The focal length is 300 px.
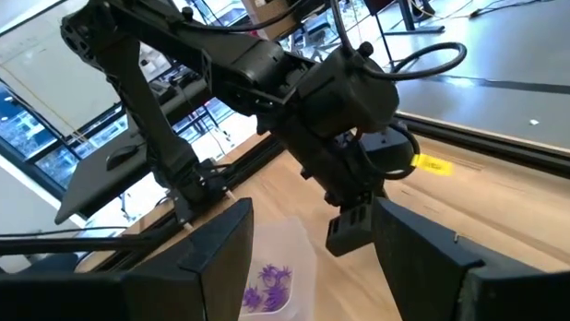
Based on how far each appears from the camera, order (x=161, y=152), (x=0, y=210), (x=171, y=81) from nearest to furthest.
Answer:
(x=161, y=152), (x=171, y=81), (x=0, y=210)

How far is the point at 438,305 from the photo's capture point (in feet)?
0.218

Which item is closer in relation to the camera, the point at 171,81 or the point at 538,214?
the point at 538,214

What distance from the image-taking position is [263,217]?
1.747 feet

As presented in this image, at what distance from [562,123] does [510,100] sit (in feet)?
1.048

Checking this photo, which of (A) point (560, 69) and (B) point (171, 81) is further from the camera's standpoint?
(A) point (560, 69)

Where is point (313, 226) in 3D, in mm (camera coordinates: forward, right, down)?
(455, 43, 100)

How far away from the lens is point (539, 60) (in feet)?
5.907

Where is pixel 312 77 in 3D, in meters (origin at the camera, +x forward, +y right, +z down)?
(0.267, 0.024, -0.075)

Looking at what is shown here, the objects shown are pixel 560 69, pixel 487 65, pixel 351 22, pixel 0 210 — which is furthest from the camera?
pixel 351 22

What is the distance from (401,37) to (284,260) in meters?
3.228

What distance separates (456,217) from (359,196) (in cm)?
13.3

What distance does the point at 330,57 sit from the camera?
0.816 feet

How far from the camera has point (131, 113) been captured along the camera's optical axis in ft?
1.580

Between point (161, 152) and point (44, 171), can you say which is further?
point (44, 171)

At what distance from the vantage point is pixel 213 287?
0.065 metres

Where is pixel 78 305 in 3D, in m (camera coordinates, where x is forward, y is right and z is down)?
(0.036, -0.025, 0.017)

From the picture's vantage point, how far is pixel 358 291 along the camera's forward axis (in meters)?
0.341

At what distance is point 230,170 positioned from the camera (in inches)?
26.88

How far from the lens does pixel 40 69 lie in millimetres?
2372

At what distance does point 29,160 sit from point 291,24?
2829 mm

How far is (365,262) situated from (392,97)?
207mm

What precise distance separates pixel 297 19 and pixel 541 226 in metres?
2.125
